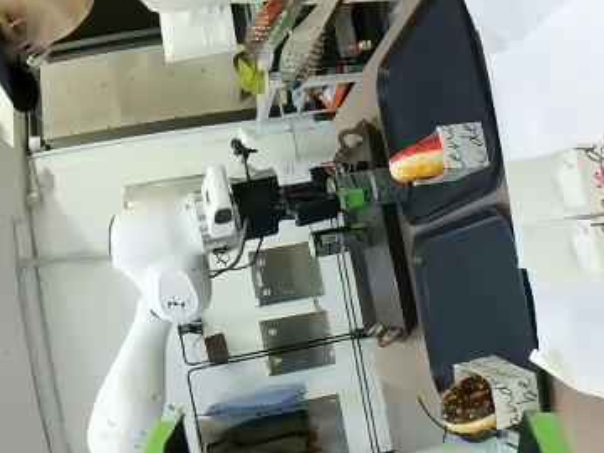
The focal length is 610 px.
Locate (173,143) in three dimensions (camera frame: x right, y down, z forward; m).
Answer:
(-1.040, -0.674, 4.817)

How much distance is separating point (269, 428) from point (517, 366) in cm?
427.3

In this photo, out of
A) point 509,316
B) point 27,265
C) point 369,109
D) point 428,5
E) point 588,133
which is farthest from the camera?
point 27,265

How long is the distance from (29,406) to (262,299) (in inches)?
78.81

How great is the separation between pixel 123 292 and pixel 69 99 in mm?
1636

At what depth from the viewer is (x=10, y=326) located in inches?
156.05

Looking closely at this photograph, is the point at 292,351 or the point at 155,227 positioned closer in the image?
the point at 155,227

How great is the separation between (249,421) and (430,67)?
14.027 feet

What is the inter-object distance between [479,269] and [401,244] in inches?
11.57

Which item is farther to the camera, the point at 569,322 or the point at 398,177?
the point at 398,177

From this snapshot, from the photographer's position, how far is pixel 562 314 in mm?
508

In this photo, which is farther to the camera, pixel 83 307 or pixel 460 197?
pixel 83 307

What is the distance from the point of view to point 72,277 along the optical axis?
4.559 meters

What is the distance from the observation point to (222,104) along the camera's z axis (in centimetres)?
485.6

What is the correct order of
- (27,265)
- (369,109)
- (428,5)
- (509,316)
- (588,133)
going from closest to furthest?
(588,133), (509,316), (428,5), (369,109), (27,265)

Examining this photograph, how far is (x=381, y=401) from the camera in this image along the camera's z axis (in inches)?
189.37

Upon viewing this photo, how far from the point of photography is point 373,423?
4.770 m

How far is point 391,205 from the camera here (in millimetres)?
1028

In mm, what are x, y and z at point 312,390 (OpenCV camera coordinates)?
(81, 1316, 4770)

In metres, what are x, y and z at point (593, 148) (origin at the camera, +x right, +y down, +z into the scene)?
(0.213, -0.059, 0.409)

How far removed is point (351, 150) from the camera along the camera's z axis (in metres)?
1.194

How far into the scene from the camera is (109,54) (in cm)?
474.6

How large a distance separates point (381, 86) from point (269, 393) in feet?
13.371
